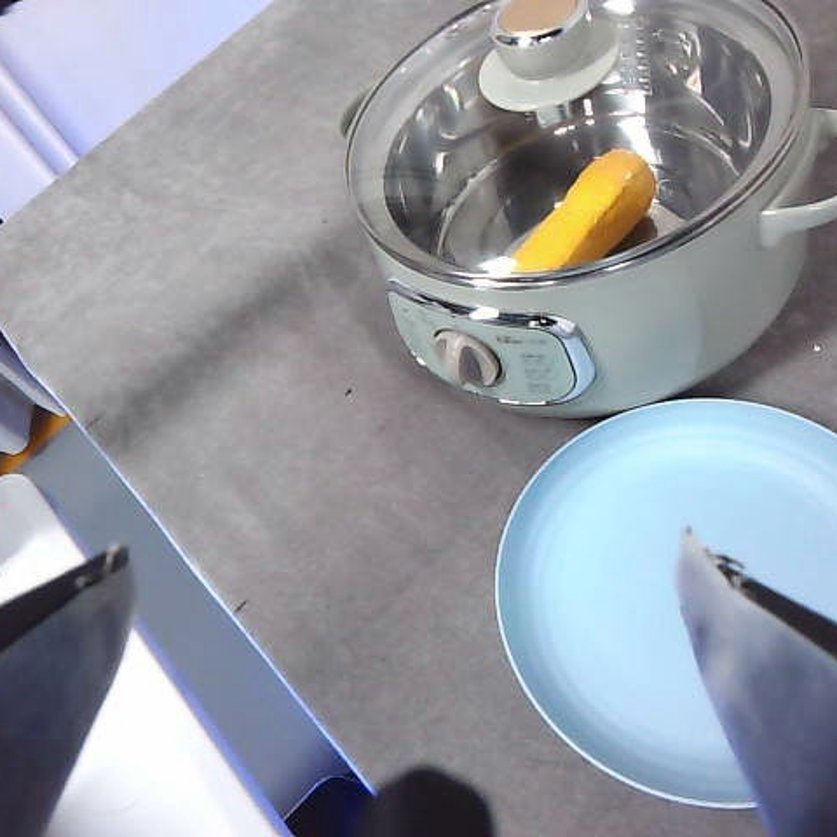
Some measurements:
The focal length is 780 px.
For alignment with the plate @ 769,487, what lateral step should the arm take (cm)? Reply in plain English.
Measured sideways from the fingers, the position of the plate @ 769,487 is 18.6cm to the right.

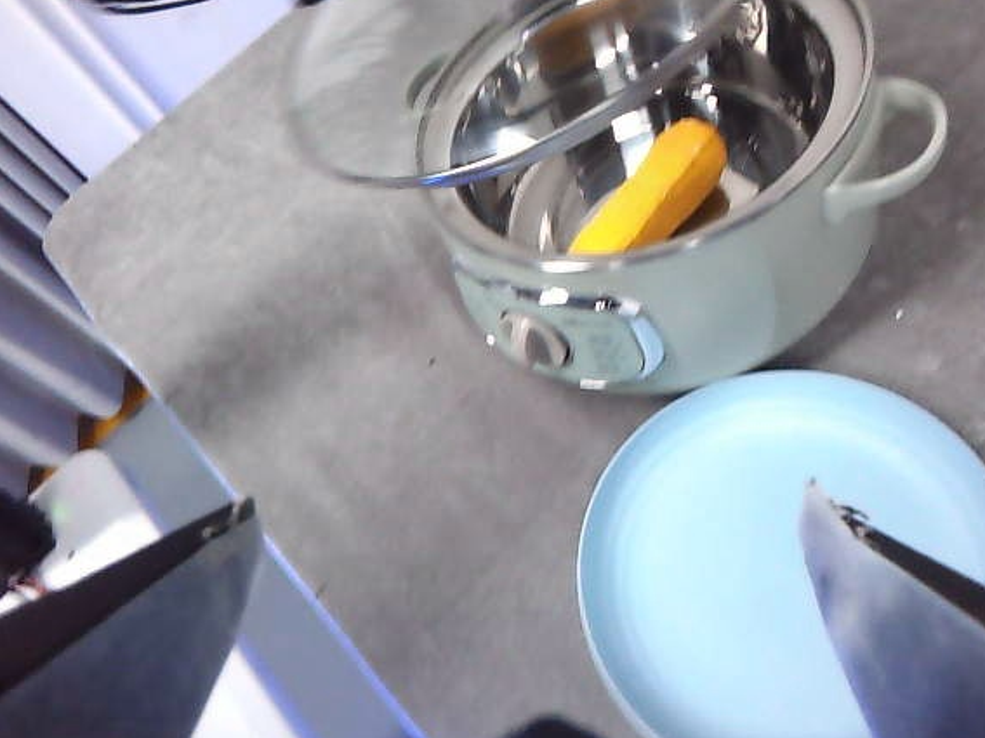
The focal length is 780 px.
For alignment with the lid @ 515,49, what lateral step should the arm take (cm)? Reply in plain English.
Measured sideways from the fingers, the position of the lid @ 515,49 is 1.3cm to the left.

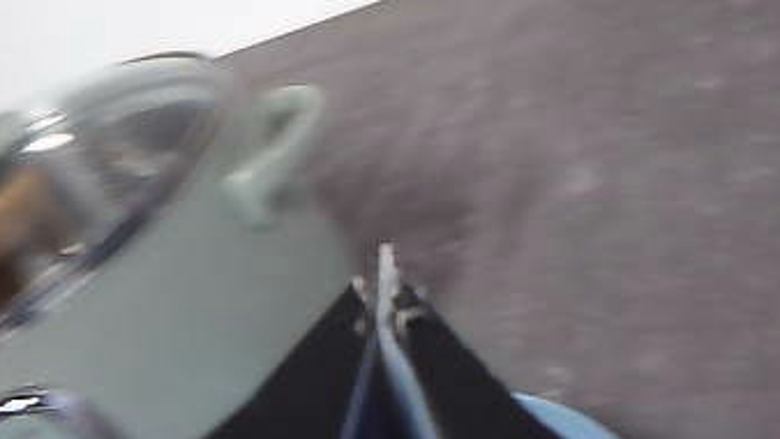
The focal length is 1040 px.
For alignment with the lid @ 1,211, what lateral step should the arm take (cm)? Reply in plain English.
Measured sideways from the fingers, the position of the lid @ 1,211 is 17.1cm to the left.

